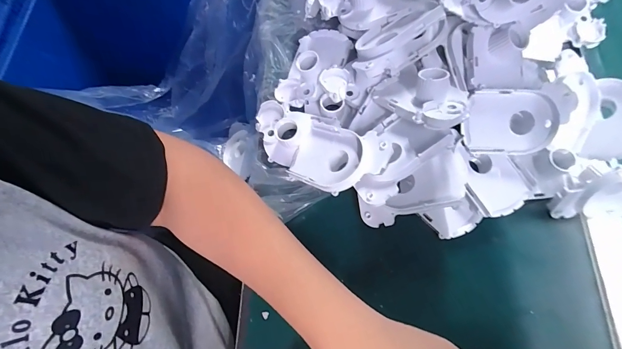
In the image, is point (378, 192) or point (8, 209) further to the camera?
point (378, 192)

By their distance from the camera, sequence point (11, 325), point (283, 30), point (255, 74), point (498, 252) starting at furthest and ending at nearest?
point (255, 74) > point (283, 30) > point (498, 252) > point (11, 325)

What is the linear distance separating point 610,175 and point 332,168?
250 millimetres

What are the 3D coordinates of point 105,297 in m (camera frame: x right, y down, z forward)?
(-0.138, 0.083, 0.211)

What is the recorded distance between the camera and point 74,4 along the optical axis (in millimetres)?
734

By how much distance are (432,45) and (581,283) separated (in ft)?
0.919

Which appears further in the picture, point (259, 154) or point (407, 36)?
point (259, 154)

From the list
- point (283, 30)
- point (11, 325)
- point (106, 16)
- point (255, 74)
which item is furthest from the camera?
point (106, 16)

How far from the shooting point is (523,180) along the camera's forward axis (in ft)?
1.041

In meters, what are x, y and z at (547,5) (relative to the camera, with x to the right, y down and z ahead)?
(0.221, -0.158, 0.293)

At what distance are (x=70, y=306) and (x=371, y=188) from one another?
23.2 cm

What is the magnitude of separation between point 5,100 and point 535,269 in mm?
446

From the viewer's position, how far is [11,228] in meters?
0.174

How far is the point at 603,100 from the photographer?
33.2 centimetres

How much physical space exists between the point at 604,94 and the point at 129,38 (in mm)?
964

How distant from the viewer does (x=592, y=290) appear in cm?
30.7

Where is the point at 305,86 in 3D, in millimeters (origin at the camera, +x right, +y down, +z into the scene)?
(-6, -103, 367)

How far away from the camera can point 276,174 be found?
344 mm

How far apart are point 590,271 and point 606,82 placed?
19.7 cm

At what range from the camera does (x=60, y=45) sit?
85.2cm

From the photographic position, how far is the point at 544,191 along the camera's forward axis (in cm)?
32.7

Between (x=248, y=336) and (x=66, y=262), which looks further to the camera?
(x=248, y=336)

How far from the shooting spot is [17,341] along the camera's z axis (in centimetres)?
17.2
